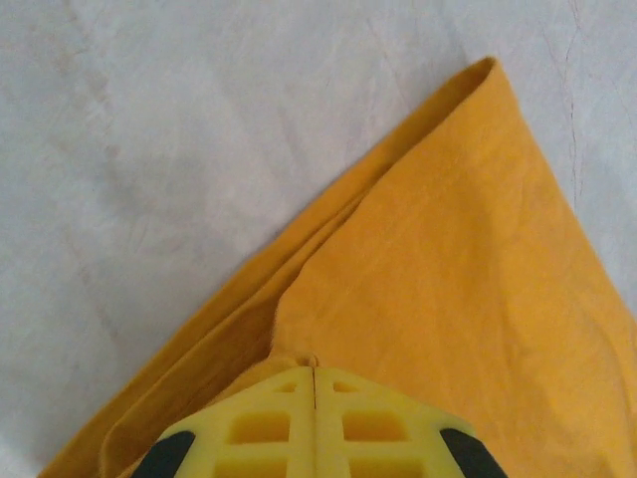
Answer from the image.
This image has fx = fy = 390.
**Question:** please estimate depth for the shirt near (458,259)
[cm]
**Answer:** approx. 16 cm

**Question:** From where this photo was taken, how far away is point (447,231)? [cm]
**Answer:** approx. 16 cm

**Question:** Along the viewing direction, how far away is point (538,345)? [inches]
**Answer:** approx. 7 in

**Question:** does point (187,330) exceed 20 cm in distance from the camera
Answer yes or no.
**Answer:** no

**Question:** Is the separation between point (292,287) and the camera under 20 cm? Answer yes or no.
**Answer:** yes

